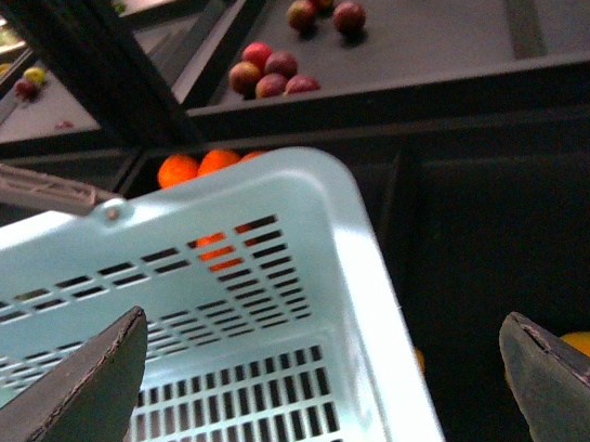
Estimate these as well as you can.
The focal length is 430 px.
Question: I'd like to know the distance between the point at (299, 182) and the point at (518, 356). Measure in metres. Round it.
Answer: approximately 0.15 m

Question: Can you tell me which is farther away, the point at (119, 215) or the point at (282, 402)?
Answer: the point at (282, 402)

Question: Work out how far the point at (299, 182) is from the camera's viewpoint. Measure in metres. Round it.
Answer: approximately 0.23 m

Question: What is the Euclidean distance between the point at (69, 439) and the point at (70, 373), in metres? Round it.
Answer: approximately 0.01 m

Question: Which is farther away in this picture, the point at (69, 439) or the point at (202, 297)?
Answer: the point at (202, 297)

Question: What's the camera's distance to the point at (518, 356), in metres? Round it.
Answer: approximately 0.09 m

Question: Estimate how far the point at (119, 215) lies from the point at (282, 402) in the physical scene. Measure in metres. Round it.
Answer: approximately 0.22 m

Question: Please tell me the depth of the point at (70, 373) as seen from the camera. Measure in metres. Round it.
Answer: approximately 0.07 m

